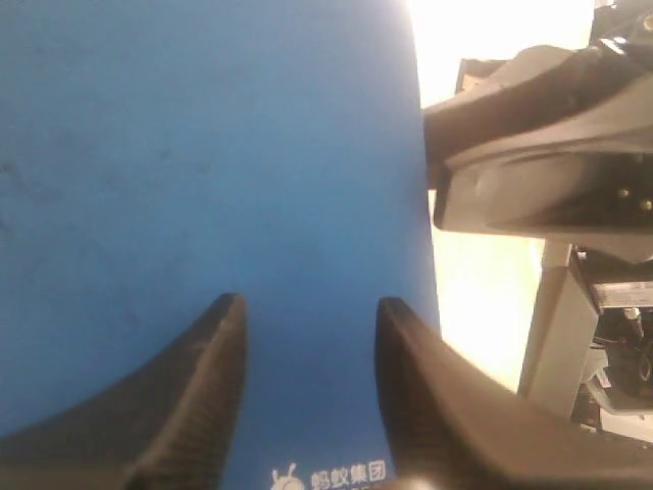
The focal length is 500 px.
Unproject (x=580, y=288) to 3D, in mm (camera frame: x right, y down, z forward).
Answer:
(270, 70, 535)

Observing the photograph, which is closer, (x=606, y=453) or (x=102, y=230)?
(x=606, y=453)

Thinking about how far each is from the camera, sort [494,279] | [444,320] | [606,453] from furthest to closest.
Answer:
[494,279]
[444,320]
[606,453]

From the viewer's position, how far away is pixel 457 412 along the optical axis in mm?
71

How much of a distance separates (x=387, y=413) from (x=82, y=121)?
3.74 inches

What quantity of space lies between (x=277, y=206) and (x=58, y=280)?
61mm

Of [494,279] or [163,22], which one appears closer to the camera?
[163,22]

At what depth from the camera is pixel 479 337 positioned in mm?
397

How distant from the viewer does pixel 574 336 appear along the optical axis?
543 millimetres

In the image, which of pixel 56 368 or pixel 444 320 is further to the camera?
pixel 444 320

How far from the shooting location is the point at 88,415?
6.5 centimetres

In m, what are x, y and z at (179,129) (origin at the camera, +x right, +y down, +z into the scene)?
(-0.038, -0.024, 0.130)

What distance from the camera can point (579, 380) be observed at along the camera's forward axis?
1.856 feet

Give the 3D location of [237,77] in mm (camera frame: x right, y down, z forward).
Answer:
(-25, -41, 143)

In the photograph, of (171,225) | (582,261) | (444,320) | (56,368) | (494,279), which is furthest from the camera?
(582,261)

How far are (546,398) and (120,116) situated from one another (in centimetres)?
53.3

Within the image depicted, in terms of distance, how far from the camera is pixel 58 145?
0.361ft

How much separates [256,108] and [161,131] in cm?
3.1

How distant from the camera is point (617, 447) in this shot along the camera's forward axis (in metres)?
0.062

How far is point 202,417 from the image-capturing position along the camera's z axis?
3.05 inches

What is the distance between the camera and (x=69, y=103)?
112mm
